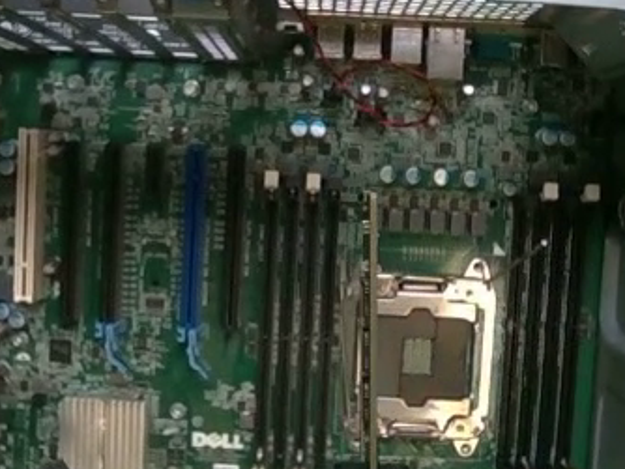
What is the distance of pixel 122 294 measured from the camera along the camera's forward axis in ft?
1.243

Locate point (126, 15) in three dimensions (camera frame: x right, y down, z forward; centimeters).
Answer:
(-6.8, -8.1, 26.8)

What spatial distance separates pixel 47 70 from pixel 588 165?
27.9 centimetres

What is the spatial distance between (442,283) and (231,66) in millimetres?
154

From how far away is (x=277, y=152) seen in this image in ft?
1.227

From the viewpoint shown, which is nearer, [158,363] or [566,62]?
[566,62]

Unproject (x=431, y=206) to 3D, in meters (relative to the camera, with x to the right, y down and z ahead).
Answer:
(0.061, -0.015, 0.375)

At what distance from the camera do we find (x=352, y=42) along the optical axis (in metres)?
0.362

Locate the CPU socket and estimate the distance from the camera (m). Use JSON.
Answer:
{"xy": [429, 355], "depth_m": 0.379}

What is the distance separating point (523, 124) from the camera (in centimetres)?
37.2

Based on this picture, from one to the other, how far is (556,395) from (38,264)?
0.272 m

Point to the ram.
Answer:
(382, 311)

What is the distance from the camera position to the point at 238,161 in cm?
37.1

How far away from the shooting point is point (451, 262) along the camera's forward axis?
0.377m

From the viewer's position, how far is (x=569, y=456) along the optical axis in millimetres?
380

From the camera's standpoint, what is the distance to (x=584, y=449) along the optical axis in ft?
1.250

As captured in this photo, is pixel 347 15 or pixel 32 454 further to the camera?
pixel 32 454

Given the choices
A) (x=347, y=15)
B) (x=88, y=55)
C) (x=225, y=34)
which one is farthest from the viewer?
(x=88, y=55)

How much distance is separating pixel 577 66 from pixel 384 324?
0.164m
